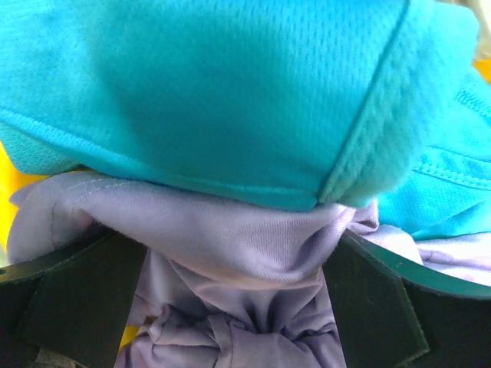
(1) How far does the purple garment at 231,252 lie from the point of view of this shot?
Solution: Around 9.4 cm
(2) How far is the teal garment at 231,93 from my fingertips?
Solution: Around 8.2 cm
